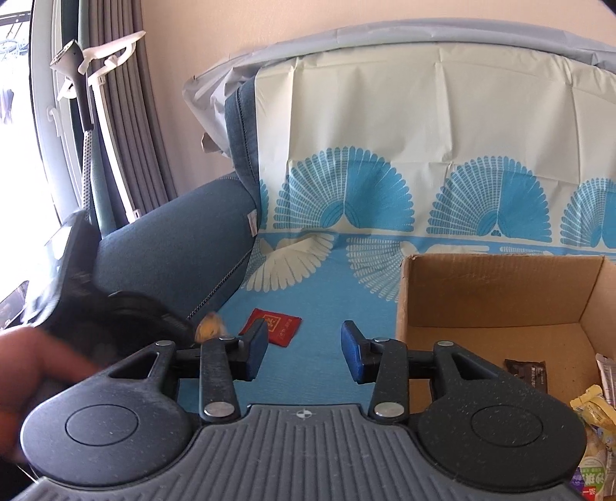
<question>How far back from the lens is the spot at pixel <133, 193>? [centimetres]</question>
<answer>79.1</answer>
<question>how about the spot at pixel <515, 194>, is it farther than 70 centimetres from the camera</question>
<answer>No.</answer>
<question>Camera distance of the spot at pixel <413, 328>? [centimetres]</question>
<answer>33.2</answer>
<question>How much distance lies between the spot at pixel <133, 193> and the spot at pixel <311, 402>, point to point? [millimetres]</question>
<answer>834</answer>
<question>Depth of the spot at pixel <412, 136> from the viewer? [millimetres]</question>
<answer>474</answer>
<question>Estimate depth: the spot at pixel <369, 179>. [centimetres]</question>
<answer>50.8</answer>
